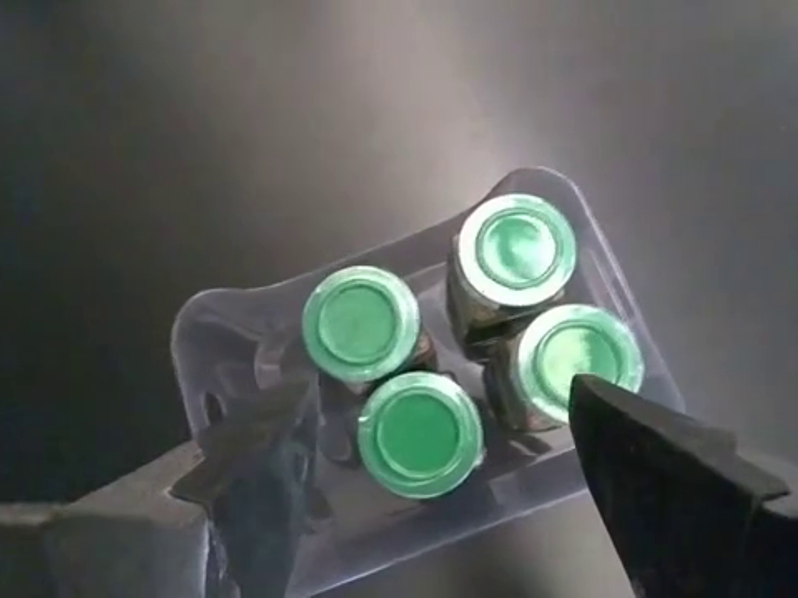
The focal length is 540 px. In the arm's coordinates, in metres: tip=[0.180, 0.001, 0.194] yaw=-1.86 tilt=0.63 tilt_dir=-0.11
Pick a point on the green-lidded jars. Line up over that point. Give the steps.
Green-lidded jars: pixel (419, 429)
Where the gripper would land: (457, 414)
Error right in the picture ≈ -0.013 m
Error up in the picture ≈ -0.005 m
Picture right, in the arm's axes = (cos(yaw), sin(yaw)) = (cos(-1.86), sin(-1.86)) = (-0.285, -0.958)
Picture up, in the arm's axes = (-sin(yaw), cos(yaw)) = (0.958, -0.285)
Move = error right × picture right + error up × picture up = -0.013 × (-0.285, -0.958) + (-0.005) × (0.958, -0.285) = (-0.001, 0.014) m
Target = tip + move = (0.180, 0.001) + (-0.001, 0.014) = (0.179, 0.015) m
Length of the move = √((-0.001)² + 0.014²) = 0.014 m
Already lined up (within 0.02 m)? 0.014 < 0.02, so yes
